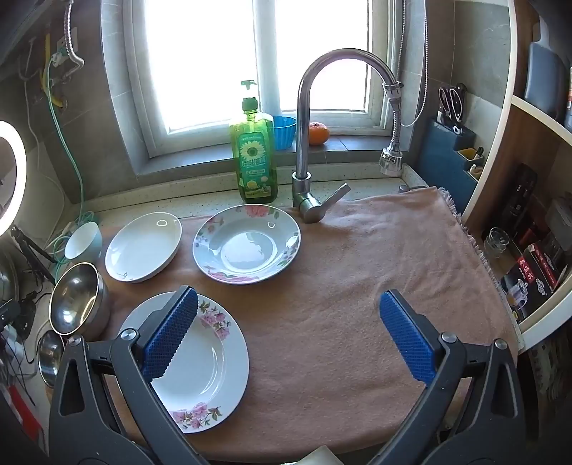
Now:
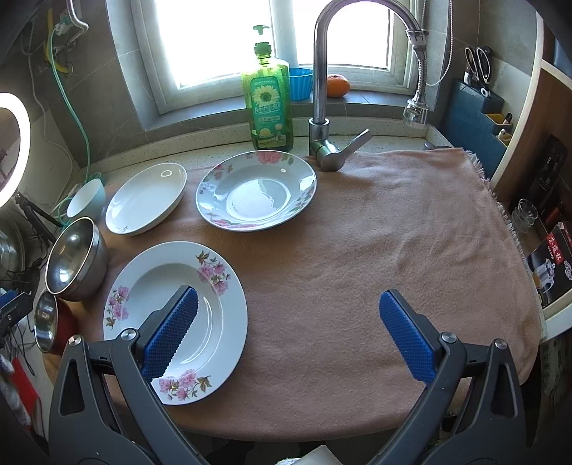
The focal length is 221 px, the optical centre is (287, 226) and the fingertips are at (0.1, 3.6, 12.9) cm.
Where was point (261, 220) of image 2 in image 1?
[253, 272]
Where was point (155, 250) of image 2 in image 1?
[158, 299]
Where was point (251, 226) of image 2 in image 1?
[245, 279]
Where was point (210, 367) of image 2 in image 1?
[219, 399]
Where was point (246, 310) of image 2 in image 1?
[247, 352]
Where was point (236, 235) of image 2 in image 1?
[232, 288]
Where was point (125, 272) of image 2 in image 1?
[131, 318]
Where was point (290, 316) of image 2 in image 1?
[284, 354]
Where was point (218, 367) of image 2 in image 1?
[226, 399]
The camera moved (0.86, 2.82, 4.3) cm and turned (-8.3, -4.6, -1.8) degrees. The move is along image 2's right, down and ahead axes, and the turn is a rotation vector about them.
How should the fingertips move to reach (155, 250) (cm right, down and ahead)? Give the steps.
Match in image 1: (158, 299)
Lens distortion: too large to triangulate
Depth: about 26.0 cm
Right of the camera: about -17.9 cm
Down from the camera: about 3.4 cm
From the fingertips = (right, down, depth) - fingertips = (-17.9, 3.4, 26.0) - (0.1, 3.6, 12.9) = (-18.0, -0.2, 13.1) cm
Between the fingers? no
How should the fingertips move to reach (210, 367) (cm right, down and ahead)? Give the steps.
Match in image 1: (219, 399)
Lens distortion: too large to triangulate
Depth: about 17.7 cm
Right of the camera: about -7.6 cm
Down from the camera: about 14.0 cm
From the fingertips = (right, down, depth) - fingertips = (-7.6, 14.0, 17.7) - (0.1, 3.6, 12.9) = (-7.7, 10.4, 4.8) cm
Between the fingers? no
